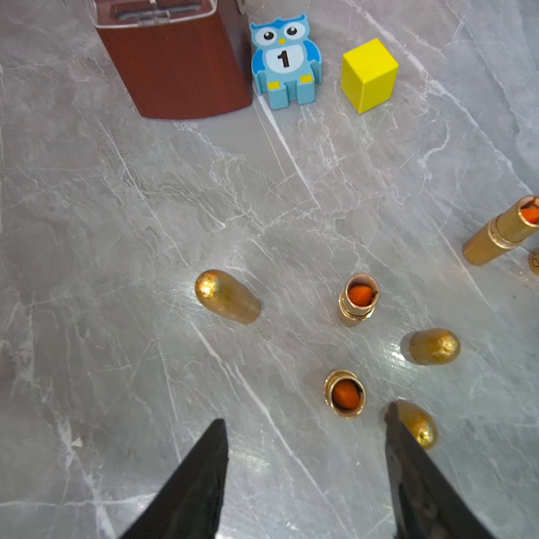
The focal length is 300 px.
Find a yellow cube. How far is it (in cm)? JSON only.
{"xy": [368, 75], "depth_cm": 21.1}
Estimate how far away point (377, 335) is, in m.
0.192
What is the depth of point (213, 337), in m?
0.197
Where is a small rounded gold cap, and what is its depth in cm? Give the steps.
Position in the image: (434, 345)
Edges: (435, 329), (435, 364)
Size in the image = 364 − 329 = 35 px
Physical size ≈ 1.8 cm
Distance = focal length × physical size / size in the image = 300 × 1.8 / 35 = 15.4 cm
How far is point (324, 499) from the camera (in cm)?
16.9
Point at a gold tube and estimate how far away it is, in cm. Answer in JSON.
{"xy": [224, 296], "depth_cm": 13.7}
